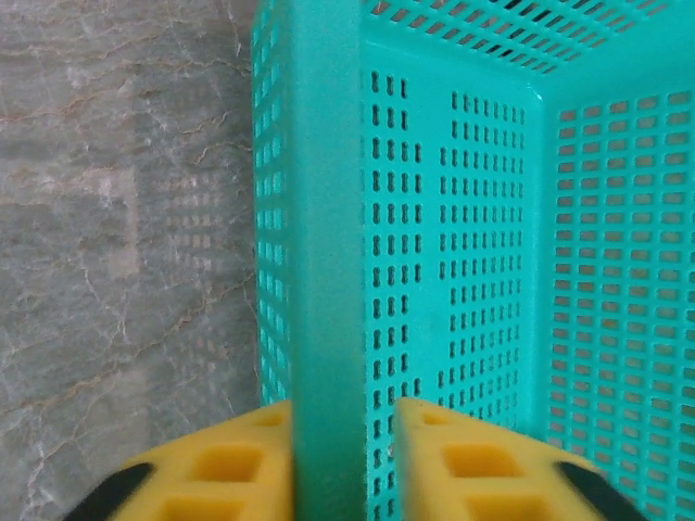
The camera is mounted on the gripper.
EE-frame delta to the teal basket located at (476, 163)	7.0 centimeters right, then 1.5 centimeters up, then 17.1 centimeters forward
